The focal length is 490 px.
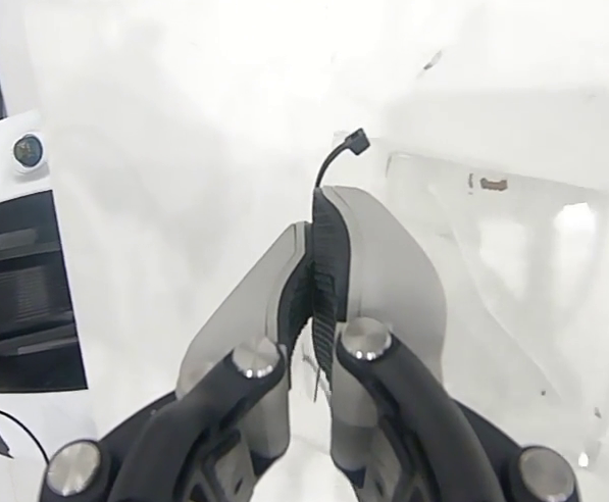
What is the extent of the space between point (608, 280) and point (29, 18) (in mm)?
273

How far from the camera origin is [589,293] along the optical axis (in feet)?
0.484

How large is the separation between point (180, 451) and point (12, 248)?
2.702ft

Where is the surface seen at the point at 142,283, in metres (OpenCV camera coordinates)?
(-0.071, 0.015, 0.224)

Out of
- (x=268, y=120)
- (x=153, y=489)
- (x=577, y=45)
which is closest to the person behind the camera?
(x=153, y=489)

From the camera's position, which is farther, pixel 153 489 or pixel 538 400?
pixel 538 400

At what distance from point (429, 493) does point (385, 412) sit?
0.015 m

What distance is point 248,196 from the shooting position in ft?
0.633

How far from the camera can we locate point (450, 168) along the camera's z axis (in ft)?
0.522

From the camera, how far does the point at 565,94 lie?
0.467ft

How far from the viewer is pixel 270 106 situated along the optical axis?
0.601 ft

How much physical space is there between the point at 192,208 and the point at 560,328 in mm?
142

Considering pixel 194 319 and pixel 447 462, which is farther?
pixel 194 319

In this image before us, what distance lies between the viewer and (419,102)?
6.31 inches

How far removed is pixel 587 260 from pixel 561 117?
43 mm

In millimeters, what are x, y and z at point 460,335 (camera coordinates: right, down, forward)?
(54, 28, 166)

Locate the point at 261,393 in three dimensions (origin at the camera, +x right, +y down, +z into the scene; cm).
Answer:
(-0.6, 2.4, 8.4)

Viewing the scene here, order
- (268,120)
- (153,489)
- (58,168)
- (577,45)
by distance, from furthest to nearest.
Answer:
(58,168) > (268,120) > (577,45) > (153,489)

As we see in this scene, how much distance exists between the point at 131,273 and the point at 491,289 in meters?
0.155

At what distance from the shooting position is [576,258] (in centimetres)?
14.8

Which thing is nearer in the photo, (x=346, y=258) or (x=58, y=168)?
(x=346, y=258)

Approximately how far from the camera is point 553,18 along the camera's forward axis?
14.1 cm

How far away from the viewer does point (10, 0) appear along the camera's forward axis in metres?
1.207
